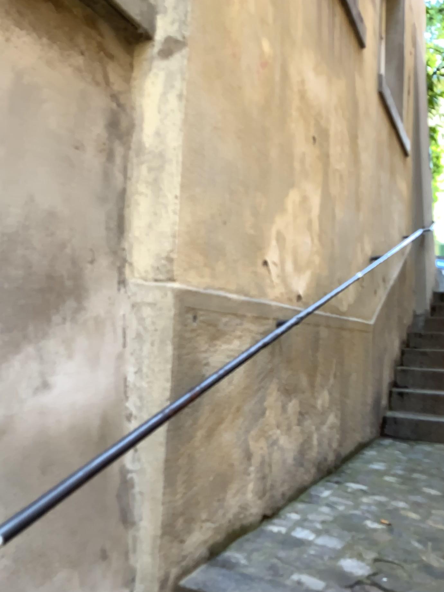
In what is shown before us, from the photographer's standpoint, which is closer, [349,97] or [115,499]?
[115,499]

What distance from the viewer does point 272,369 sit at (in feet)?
6.16

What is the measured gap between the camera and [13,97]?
1.15 metres

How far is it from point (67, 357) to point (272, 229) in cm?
103

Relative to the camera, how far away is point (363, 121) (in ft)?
11.2

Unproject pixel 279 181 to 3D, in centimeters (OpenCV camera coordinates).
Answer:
(23, -46, 202)

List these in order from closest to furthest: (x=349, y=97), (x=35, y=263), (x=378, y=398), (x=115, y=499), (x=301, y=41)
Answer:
(x=35, y=263), (x=115, y=499), (x=301, y=41), (x=349, y=97), (x=378, y=398)

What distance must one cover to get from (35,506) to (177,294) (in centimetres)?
63

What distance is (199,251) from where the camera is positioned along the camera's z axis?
4.79 feet

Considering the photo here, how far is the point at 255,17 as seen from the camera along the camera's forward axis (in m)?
1.85

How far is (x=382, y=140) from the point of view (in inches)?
161

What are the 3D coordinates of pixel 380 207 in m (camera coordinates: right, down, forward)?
(1.23, -0.69, 3.93)

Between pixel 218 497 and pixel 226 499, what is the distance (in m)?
0.05

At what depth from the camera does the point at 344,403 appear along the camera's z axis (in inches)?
111

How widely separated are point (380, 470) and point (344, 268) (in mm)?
1113

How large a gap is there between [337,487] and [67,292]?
1.50m

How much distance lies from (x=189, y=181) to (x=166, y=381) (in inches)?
22.1

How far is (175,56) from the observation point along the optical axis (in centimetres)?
144

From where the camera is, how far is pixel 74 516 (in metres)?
1.12

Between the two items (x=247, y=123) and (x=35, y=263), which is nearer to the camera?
(x=35, y=263)

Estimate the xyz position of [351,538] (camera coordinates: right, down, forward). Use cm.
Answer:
(41, 76, 159)

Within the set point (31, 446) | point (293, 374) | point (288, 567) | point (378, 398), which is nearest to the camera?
point (31, 446)

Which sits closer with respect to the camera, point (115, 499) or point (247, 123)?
point (115, 499)
